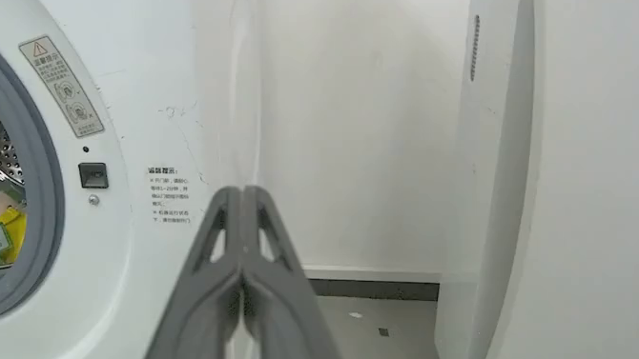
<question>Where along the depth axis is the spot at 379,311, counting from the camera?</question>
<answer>roughly 0.971 m</answer>
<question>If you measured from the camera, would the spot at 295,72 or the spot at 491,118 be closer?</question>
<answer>the spot at 491,118</answer>
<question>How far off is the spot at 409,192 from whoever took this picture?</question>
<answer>roughly 0.906 m</answer>
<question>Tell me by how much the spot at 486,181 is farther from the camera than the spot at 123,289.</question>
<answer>roughly 0.221 m</answer>
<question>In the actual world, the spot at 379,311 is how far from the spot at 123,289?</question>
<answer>roughly 0.680 m</answer>
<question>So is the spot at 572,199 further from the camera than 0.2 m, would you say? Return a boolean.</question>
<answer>true</answer>
